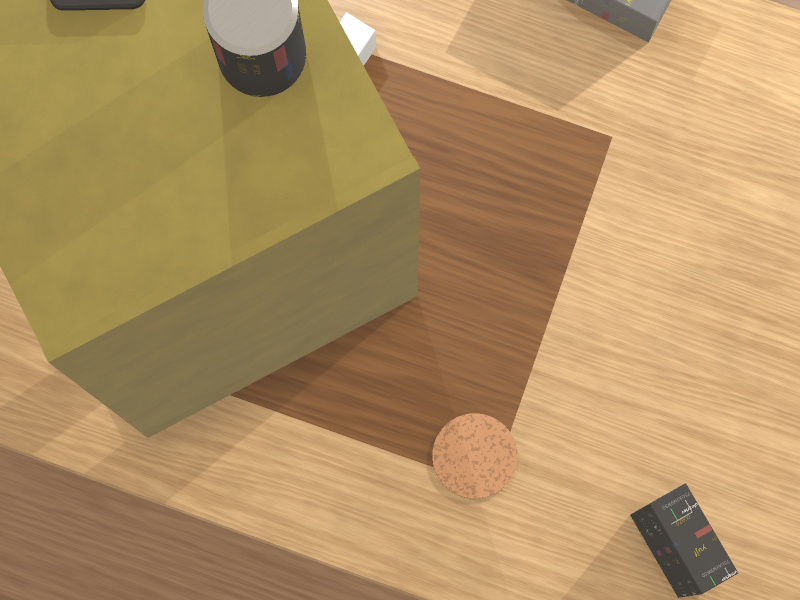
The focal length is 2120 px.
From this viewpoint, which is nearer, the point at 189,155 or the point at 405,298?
the point at 189,155

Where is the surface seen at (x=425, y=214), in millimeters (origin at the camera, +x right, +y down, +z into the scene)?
(26, -87, 2161)

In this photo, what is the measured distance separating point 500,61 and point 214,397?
457 millimetres

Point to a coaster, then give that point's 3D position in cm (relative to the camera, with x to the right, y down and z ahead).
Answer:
[474, 455], at (7.5, 15.6, 211.8)

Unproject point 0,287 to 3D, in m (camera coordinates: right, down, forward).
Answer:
(-0.406, -0.013, 2.151)

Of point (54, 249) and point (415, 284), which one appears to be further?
point (415, 284)

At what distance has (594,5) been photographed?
2165mm

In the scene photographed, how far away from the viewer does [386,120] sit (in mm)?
1569

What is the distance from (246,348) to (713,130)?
570mm

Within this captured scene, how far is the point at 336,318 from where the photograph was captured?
2020 millimetres

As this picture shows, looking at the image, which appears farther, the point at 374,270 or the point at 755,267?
the point at 755,267

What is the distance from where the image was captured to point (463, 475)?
2.115 m

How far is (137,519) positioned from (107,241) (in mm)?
1443

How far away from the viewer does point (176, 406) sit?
202.9 cm

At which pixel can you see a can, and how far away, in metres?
(257, 43), 1.453 metres

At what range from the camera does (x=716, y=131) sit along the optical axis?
2.173m

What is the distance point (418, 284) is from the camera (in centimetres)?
214.9

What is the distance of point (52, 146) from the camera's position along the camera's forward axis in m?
1.567

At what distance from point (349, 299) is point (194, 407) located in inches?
9.22
